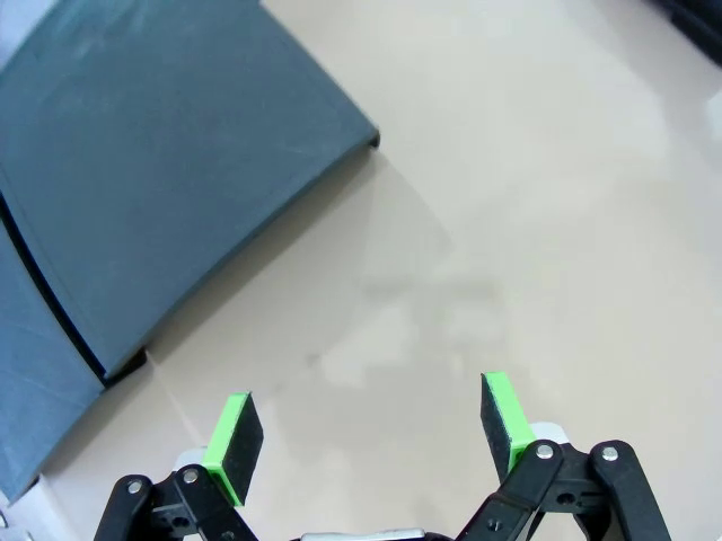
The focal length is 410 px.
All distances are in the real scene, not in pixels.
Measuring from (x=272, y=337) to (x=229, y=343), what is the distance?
3.2 cm

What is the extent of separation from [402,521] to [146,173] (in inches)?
10.36

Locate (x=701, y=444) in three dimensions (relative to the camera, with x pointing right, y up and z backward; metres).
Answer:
(0.238, -0.119, -0.200)

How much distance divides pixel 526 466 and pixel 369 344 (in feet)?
0.55

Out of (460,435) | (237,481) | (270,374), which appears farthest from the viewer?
(270,374)

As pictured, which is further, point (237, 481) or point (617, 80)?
point (617, 80)

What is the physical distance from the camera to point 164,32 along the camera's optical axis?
0.630 feet

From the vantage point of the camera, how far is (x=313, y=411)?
250 mm

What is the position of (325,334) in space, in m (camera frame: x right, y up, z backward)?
(-0.025, -0.036, -0.254)

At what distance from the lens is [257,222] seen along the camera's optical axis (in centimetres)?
20.1

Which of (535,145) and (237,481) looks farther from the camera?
(535,145)

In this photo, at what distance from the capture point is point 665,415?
210mm

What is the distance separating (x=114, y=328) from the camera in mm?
209

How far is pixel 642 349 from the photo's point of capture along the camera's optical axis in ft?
0.72

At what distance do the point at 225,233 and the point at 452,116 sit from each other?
16.3cm

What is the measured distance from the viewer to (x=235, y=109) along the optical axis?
19.7 cm

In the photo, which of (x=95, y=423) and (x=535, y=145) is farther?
(x=95, y=423)

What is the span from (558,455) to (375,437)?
16.9 cm

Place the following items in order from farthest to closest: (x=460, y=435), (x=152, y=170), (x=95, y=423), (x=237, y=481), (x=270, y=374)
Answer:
1. (x=95, y=423)
2. (x=270, y=374)
3. (x=460, y=435)
4. (x=152, y=170)
5. (x=237, y=481)

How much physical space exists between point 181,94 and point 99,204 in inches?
3.14

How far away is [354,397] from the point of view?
9.71 inches

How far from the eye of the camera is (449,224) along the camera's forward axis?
24.7 centimetres

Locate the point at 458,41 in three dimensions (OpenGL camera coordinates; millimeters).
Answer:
(68, 171, -258)
